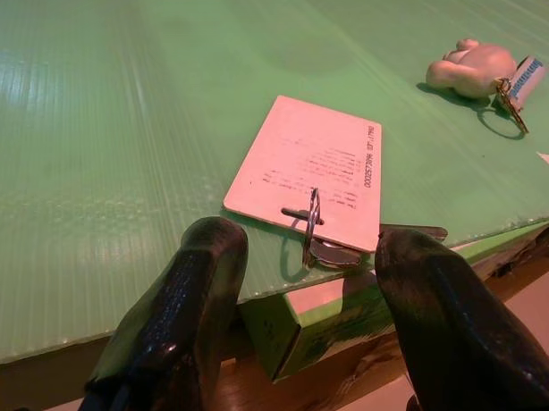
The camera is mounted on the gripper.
Let me know whether the spot at pixel [40, 351] is farther from the camera than 4 centimeters. Write 1 for yes and 0 for no. 1
How much larger is the depth of the spot at pixel [322, 84] than that of the spot at pixel [148, 226], in cm? No need to be exact. Digits only. 8
the depth at the spot at pixel [438, 136], in cm? No need to be exact. Digits only. 19
i need the depth for the spot at pixel [286, 124]
In cm, please. No need to be exact. Digits only. 17
Need depth of the spot at pixel [451, 85] from the camera. In cm, please. No need to be exact. Digits only. 21
How far is the spot at pixel [84, 287] from me, looking through this camera, in cm? No need to be exact. Digits only. 10
distance the spot at pixel [286, 124] and the spot at pixel [40, 351]
In cm, please. No need to be exact. Digits only. 12
